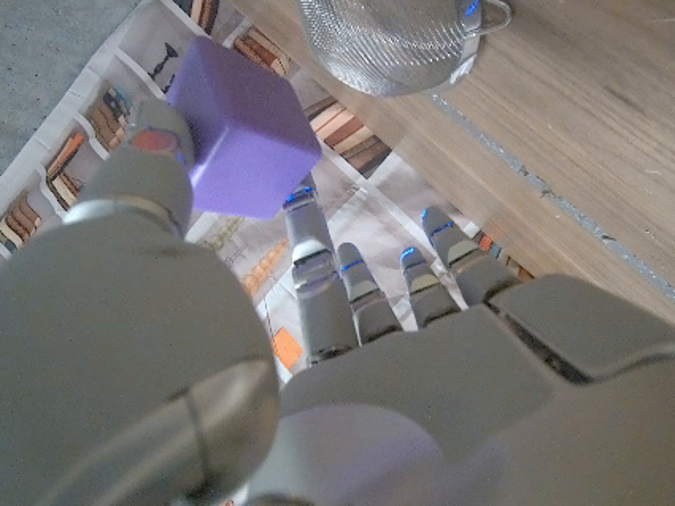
> Let me know the depth of the sieve seen at (385, 19). I need it in cm. A rough figure will do. Just the number.
20
> Compute the depth difference, the spot at (334, 110) minus the spot at (502, 5). I need it in cm. A rough figure will do. Just the number.
47
> Can you tell if the spot at (420, 218) is closer to the camera than the spot at (604, 69)?
No.
> Is it the spot at (259, 16) or the spot at (54, 195) that's farther from the camera?
spot at (54, 195)
> How far is the spot at (602, 187) from me, looking through this camera (cm)? A rough figure will do. Just the number.
22
